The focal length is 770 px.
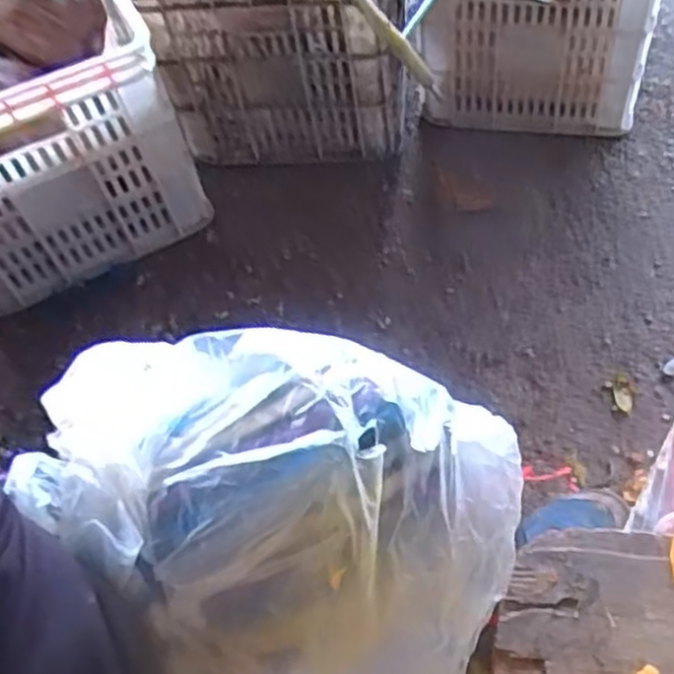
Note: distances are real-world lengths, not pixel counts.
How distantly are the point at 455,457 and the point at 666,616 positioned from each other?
17.4 centimetres

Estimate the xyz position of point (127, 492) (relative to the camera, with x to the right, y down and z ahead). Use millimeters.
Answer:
(-102, 79, 398)

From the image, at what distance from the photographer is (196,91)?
1.12 m

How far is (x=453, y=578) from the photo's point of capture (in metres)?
0.38

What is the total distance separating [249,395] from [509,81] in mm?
866

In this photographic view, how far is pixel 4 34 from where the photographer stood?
106.2 centimetres

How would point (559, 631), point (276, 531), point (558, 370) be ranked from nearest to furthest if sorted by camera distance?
point (276, 531), point (559, 631), point (558, 370)

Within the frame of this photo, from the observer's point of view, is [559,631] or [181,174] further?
[181,174]

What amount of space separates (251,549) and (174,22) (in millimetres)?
850

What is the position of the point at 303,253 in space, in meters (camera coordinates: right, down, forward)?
(-0.043, -0.117, 1.153)

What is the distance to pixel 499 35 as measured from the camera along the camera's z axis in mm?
1085

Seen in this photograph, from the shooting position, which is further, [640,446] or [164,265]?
[164,265]

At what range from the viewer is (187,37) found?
42.09 inches

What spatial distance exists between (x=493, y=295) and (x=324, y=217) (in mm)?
286

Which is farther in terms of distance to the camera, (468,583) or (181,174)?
(181,174)

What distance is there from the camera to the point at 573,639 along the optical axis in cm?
42.4

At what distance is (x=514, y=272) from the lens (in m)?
1.05

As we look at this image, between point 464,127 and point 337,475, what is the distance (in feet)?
3.10

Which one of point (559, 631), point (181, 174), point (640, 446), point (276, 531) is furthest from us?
point (181, 174)

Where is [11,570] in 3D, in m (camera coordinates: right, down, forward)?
(-0.143, 0.106, 0.364)

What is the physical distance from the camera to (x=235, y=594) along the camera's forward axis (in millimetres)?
391

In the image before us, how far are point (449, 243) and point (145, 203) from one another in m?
0.41

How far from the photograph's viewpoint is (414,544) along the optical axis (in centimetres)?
37.5
